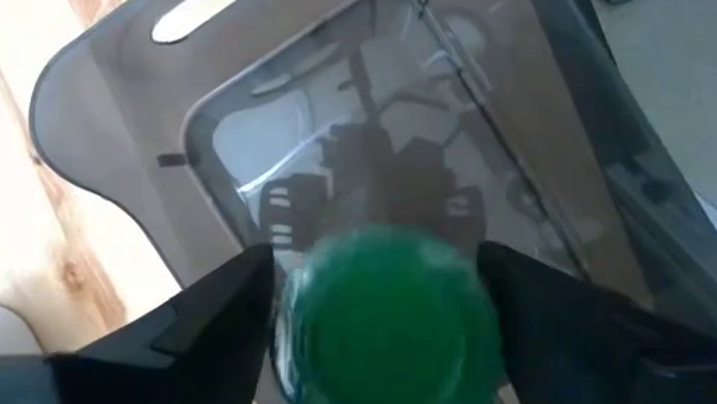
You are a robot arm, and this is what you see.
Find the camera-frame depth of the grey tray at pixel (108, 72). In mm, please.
I'd estimate 192 millimetres.
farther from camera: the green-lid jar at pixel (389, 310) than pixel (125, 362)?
Yes
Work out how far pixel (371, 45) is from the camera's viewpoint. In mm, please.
Pixel (371, 45) sits about 192 millimetres away.
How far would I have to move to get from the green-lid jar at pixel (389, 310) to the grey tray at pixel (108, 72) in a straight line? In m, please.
It's about 0.177 metres.
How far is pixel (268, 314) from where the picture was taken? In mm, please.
It's 99 millimetres away.
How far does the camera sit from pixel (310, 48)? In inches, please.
7.6 inches.
